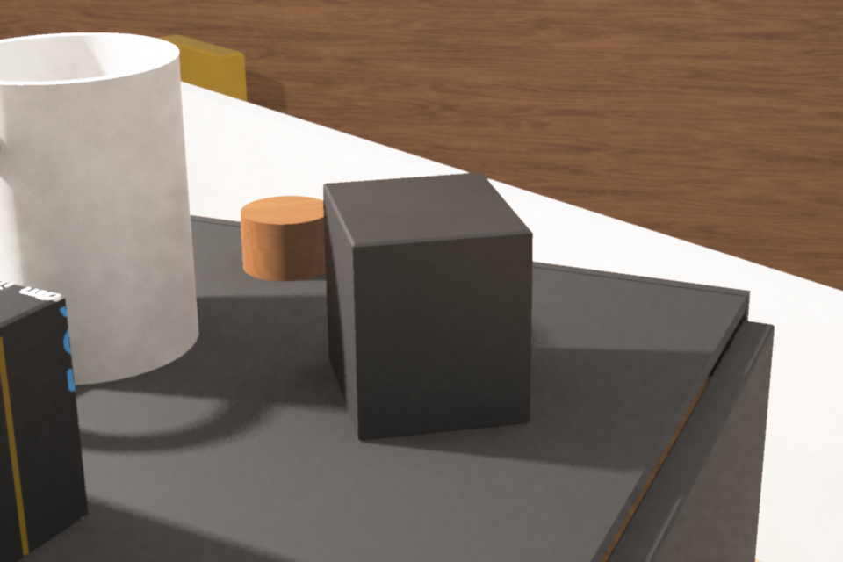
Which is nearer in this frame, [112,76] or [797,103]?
[112,76]

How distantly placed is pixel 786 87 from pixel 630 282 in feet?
6.53

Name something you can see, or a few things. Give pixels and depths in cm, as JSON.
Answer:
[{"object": "cylinder", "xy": [284, 238], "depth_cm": 55.9}]

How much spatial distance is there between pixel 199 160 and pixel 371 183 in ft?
2.77

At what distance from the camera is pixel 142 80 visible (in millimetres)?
458

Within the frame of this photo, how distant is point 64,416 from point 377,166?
72.6 centimetres

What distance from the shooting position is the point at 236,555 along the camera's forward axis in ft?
1.25

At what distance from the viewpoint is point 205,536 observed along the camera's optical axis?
1.276ft

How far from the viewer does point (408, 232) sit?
42.6 centimetres

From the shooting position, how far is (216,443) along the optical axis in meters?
0.44

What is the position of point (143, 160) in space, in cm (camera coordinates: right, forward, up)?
(-8.9, 46.5, 3.9)

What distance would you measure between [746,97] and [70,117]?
7.037 feet

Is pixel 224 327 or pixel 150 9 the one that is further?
pixel 150 9

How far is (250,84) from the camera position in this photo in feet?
8.70

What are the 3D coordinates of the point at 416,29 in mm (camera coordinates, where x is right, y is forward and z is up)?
(-8, 2549, 442)

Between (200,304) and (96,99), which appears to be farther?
(200,304)

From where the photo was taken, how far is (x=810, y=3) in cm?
239.4

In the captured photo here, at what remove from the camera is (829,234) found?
99.42 inches
